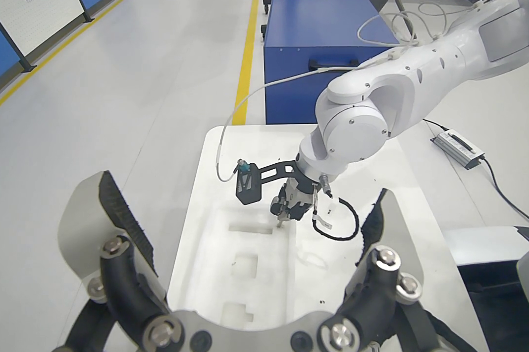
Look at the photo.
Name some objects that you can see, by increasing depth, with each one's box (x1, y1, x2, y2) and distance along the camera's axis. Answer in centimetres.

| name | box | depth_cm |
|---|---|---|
| white foam tray | [183, 203, 296, 330] | 46.0 |
| silver power adapter | [431, 129, 484, 170] | 133.6 |

